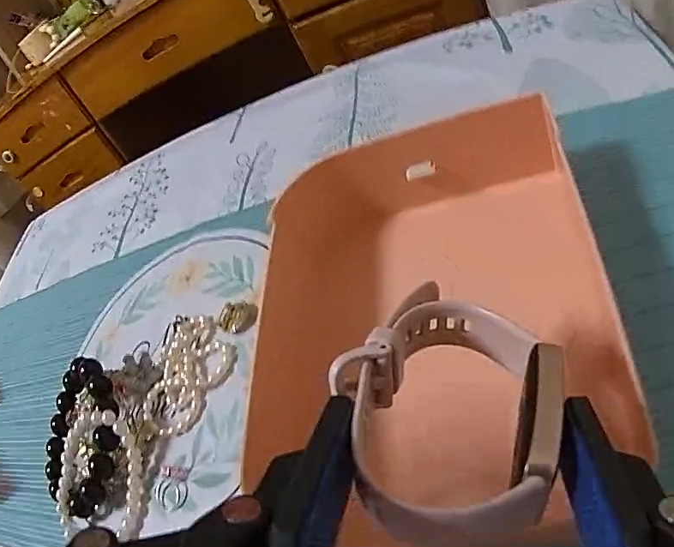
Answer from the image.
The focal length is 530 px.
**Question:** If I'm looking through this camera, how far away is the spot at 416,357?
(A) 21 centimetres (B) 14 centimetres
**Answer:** A

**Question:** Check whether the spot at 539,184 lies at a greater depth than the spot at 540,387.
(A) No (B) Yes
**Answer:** B

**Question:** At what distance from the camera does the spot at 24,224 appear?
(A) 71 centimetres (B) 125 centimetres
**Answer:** B

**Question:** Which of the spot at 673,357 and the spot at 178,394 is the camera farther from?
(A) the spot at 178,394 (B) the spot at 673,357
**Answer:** A

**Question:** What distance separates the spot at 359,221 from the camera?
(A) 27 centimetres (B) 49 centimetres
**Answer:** A

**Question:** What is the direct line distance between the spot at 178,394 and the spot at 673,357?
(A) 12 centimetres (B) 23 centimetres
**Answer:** B

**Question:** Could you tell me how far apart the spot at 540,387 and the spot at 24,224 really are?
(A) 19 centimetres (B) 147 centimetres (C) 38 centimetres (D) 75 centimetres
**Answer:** B

